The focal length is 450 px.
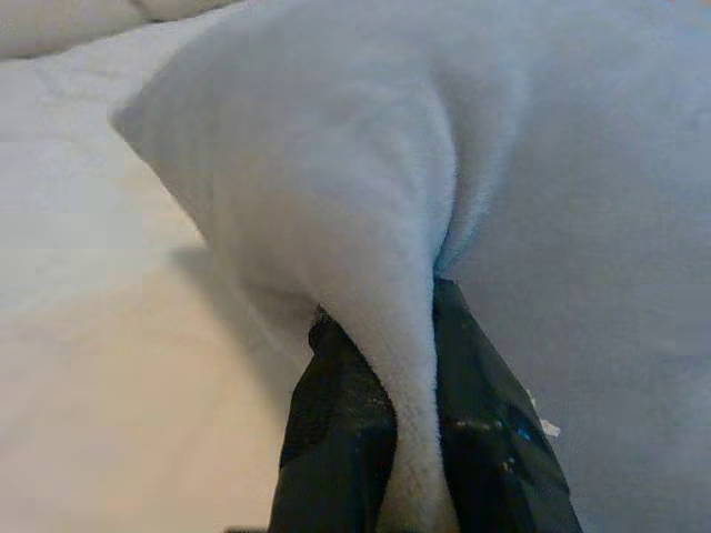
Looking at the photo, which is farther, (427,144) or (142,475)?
(142,475)

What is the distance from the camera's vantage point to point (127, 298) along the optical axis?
32.8 centimetres

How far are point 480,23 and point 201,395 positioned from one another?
23.6 centimetres

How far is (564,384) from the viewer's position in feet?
0.315

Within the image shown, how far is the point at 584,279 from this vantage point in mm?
100

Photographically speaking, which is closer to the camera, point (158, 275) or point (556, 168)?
point (556, 168)

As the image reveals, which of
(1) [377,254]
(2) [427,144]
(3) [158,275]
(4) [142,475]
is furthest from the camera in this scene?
(3) [158,275]

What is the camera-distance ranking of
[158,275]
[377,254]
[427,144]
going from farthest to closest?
[158,275] → [427,144] → [377,254]

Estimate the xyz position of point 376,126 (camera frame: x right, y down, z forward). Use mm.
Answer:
(3, -28, 91)

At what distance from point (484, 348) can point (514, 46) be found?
0.087 m

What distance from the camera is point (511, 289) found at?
0.102 m

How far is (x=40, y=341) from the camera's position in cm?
30.3

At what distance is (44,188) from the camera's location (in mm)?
453

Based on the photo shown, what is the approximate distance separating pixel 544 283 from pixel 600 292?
0.038 feet

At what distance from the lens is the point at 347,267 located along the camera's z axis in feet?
0.227

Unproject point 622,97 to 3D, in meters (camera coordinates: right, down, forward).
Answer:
(0.064, -0.042, 0.111)

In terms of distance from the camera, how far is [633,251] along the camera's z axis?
10.0 cm

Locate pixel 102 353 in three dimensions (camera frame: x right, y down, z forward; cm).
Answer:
(-16.5, 5.6, 29.1)

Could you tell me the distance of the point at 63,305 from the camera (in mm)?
326

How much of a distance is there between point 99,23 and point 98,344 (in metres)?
0.790

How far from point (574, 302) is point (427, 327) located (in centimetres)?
5.1

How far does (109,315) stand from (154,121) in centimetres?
15.5

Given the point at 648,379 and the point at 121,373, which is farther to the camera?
the point at 121,373
